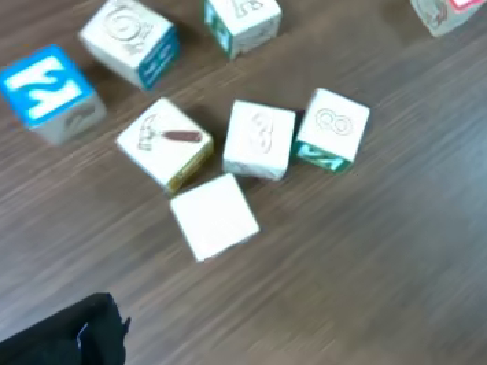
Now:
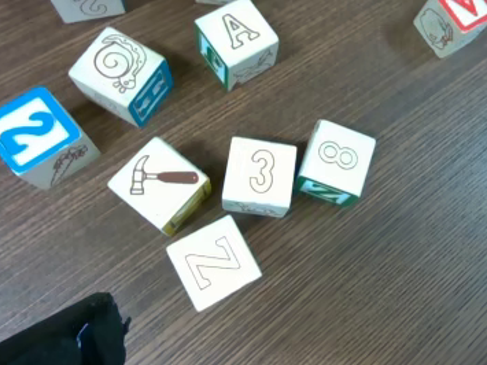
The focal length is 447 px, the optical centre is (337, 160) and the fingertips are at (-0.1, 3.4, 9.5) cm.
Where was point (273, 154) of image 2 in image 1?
[273, 118]
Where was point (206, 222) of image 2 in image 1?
[208, 179]
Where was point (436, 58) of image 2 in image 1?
[431, 36]
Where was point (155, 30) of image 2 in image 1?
out of view
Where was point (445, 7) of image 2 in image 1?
out of view
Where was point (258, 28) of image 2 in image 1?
out of view
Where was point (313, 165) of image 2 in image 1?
[310, 130]
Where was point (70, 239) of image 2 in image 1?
[80, 192]
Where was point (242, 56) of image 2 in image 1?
[245, 26]
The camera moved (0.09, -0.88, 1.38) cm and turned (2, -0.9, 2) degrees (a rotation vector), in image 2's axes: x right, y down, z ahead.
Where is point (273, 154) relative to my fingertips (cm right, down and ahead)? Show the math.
Same point in image 1: (273, 118)
Lens distortion: small
With the camera's turn undone = (273, 118) rotated by (-2, 0.9, -2) degrees = (279, 136)
Disparity in y = 136 − 154 = -18 px
Pixels from centre = 136 − 160 = -24 px
Depth = (focal length × move down − pixels from centre × move ahead) ÷ disparity = (447 × (-0.88) − (-24) × 1.38) ÷ (-18) = (-393.36 − (-33.12)) ÷ (-18) = -360.24 ÷ (-18) = 20.0 cm
Right of the camera = (x − centre x) × depth ÷ focal length = (273 − 337) × 20.0 ÷ 447 = -2.9 cm
Down from the camera = (y − centre y) × depth ÷ focal length = (154 − 160) × 20.0 ÷ 447 = -0.3 cm
Offset = (right, down, depth) − fingertips = (-2.9, -0.3, 20.0) − (-0.1, 3.4, 9.5) = (-2.8, -3.7, 10.5) cm
If I closed now, would that point be between the fingertips? no
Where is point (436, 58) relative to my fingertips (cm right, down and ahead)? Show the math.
Same point in image 1: (431, 36)
Lens distortion: small
With the camera's turn undone = (431, 36) rotated by (-2, 0.9, -2) degrees = (433, 49)
Disparity in y = 49 − 58 = -9 px, too small to triangulate
Depth by eye ≈ 27.6 cm
Right of the camera = (x − centre x) × depth ÷ focal length = (436 − 337) × 27.6 ÷ 447 = 6.1 cm
Down from the camera = (y − centre y) × depth ÷ focal length = (58 − 160) × 27.6 ÷ 447 = -6.3 cm
Offset = (right, down, depth) − fingertips = (6.1, -6.3, 27.6) − (-0.1, 3.4, 9.5) = (6.2, -9.7, 18.1) cm
If I closed now, would that point be between the fingertips? no
